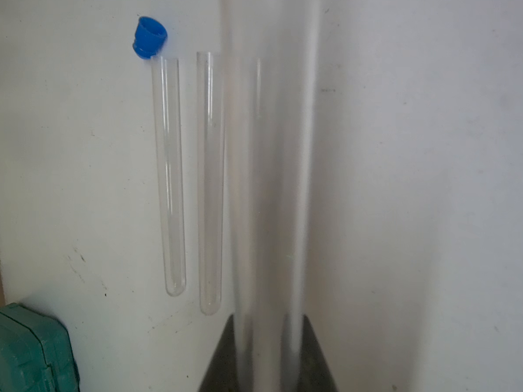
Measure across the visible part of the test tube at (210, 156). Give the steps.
True span: about 15.6 cm
Opposite edges: (210, 52), (211, 314)
Span in the image = sqrt((211 - 210)^2 + (314 - 52)^2) = 262 px
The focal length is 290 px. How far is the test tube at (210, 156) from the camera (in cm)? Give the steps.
Distance = focal length * true span / span in the image = 290 * 15.6 / 262 = 17.3 cm
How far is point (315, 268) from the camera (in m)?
0.148
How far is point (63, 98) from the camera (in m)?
0.263
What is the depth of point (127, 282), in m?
0.250
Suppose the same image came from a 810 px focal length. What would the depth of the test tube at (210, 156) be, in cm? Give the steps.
Distance = focal length * true span / span in the image = 810 * 15.6 / 262 = 48.2 cm
